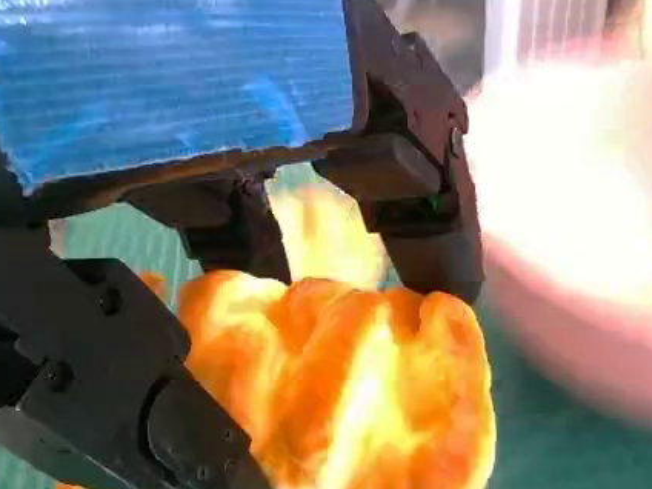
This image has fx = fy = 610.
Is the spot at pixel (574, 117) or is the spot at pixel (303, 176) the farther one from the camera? the spot at pixel (303, 176)
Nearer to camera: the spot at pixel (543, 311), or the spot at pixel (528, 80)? the spot at pixel (543, 311)
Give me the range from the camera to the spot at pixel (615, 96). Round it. 12 in
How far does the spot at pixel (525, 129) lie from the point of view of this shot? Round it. 11 in
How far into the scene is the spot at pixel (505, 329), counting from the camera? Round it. 11 in
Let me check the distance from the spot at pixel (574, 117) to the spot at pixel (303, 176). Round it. 7 in
